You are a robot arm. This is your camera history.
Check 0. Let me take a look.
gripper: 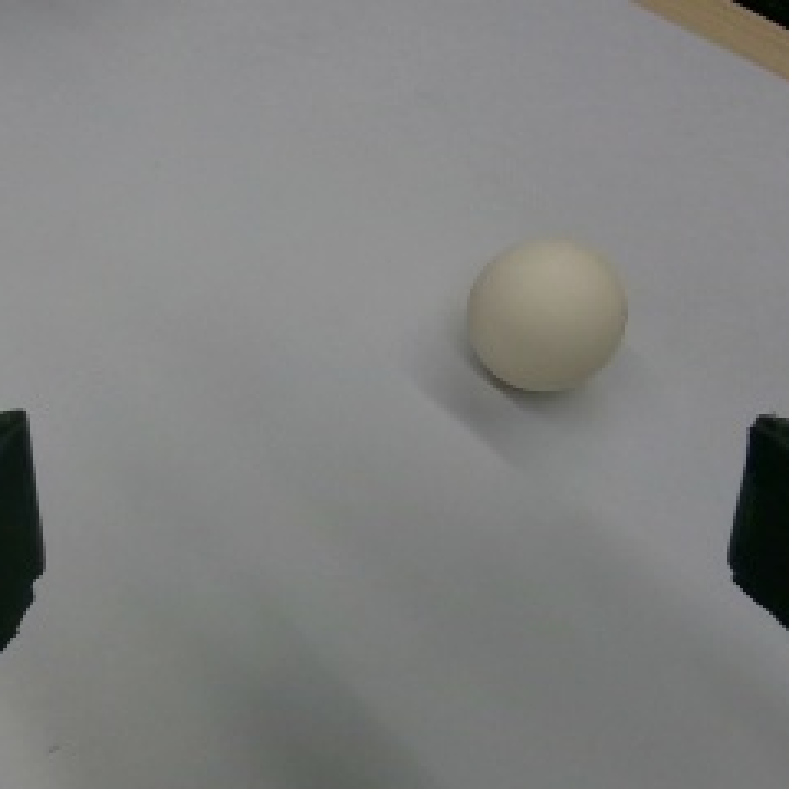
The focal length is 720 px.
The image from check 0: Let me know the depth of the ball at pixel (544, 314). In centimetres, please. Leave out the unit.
17.2
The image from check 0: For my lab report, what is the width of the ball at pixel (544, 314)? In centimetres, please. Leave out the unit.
3.8
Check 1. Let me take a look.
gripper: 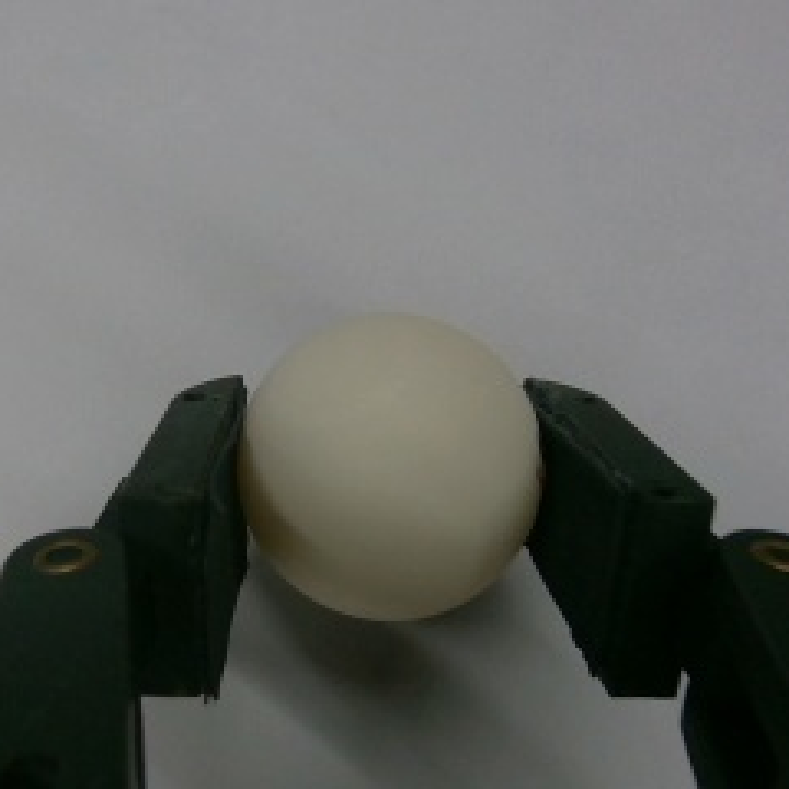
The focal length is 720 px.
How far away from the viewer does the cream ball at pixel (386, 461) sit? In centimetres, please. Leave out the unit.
7.1
